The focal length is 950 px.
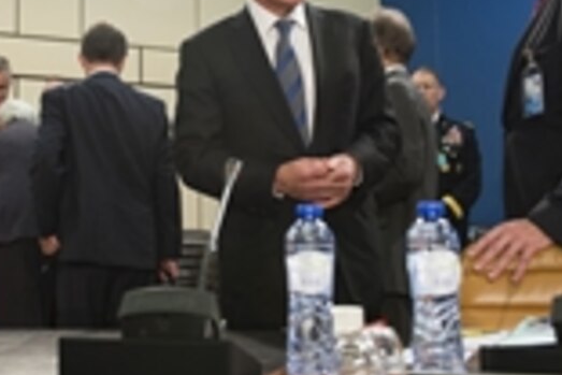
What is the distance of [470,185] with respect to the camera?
16.4 ft

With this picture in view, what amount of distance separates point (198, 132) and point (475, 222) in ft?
13.4

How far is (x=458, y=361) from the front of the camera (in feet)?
3.30

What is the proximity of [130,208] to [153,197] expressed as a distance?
117mm

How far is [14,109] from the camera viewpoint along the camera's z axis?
3.53m

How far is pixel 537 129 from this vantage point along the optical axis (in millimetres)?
1794

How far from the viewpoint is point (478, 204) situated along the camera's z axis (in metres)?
5.72

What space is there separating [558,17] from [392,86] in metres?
1.13

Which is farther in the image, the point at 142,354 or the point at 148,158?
the point at 148,158

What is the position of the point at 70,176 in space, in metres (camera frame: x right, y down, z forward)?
(-0.65, -0.03, 2.92)

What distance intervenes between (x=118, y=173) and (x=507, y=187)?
139cm

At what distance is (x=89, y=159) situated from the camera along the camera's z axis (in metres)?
2.89

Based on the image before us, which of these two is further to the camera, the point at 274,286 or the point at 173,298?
the point at 274,286

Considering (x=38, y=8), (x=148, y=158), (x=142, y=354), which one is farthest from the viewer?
(x=38, y=8)

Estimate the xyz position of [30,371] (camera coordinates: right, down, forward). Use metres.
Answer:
(-0.29, 0.22, 1.12)

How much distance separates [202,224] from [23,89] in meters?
1.33

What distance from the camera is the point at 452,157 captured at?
4.94 metres

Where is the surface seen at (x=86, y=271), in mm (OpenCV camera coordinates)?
(-591, 254, 2885)

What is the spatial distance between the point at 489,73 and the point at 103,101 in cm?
323

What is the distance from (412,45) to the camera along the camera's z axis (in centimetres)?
306

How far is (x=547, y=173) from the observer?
69.7 inches

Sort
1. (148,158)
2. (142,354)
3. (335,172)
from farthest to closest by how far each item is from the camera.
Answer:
(148,158) > (335,172) > (142,354)

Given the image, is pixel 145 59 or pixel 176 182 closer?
pixel 176 182
